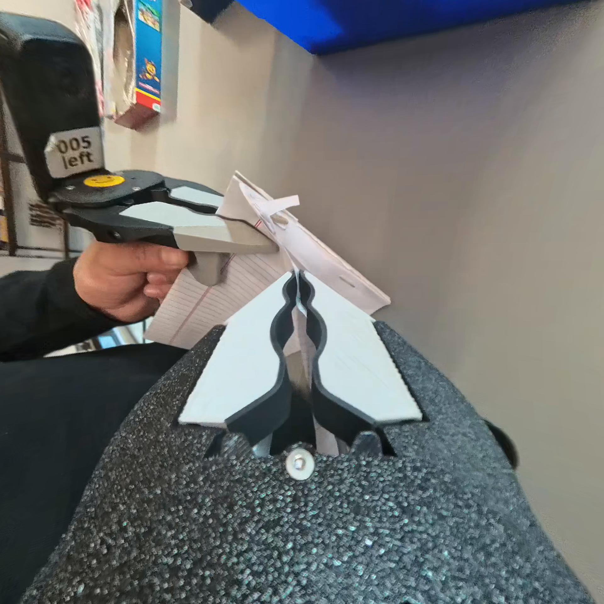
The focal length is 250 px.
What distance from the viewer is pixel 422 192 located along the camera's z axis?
165mm

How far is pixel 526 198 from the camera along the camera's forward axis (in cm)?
13.1

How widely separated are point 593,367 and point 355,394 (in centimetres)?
12.9

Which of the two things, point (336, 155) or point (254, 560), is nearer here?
point (254, 560)

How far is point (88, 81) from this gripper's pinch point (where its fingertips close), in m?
0.18

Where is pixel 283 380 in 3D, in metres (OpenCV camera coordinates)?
(-0.005, 0.023, 0.074)

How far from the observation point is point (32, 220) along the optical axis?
3.38 m

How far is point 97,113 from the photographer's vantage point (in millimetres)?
177

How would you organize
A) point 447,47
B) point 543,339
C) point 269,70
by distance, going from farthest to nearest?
point 269,70 > point 447,47 > point 543,339

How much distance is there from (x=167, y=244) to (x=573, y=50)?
233mm

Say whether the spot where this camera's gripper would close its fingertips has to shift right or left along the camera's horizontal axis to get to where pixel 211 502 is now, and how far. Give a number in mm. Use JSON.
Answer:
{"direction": "left", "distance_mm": 16}

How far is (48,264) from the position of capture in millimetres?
3869

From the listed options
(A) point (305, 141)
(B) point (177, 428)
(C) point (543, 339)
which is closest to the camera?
(B) point (177, 428)

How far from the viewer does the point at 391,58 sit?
17.5cm

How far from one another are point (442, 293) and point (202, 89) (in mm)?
426

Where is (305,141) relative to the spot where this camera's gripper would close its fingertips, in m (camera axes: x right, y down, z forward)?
(0.003, -0.133, 0.080)

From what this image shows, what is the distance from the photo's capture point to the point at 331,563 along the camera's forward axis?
40 millimetres

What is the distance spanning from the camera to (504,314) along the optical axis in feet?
0.46

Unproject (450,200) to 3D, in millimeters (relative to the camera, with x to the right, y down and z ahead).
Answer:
(91, -62, 154)

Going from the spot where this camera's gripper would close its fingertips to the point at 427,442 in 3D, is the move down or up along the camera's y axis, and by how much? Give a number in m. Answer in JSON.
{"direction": "down", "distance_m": 0.047}

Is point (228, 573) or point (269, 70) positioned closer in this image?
point (228, 573)

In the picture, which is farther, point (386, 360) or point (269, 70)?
point (269, 70)

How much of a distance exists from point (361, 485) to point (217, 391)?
43mm

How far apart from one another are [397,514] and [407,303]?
14.6cm

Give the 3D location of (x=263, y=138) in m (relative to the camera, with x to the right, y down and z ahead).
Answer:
(-0.041, -0.177, 0.273)

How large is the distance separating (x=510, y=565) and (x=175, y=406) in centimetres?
7.2

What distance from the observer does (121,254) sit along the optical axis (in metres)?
0.19
